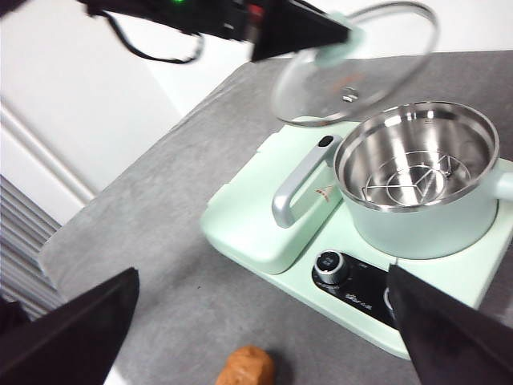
Q: Give the up/down error between the gripper's forward axis and the potato located at 244,368, measured in the wrist camera view. Tell me briefly.
A: Target offset 23.9 cm down.
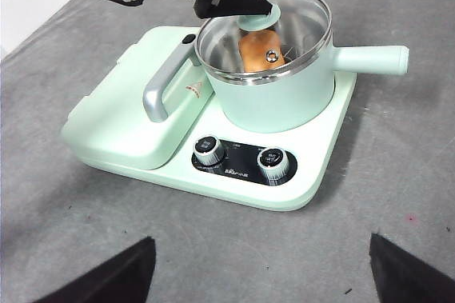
Q: Give the up/down error between the gripper's forward axis and the orange-brown potato located at 260,50, measured in the wrist camera view. Tell me briefly.
A: Target offset 4.1 cm up.
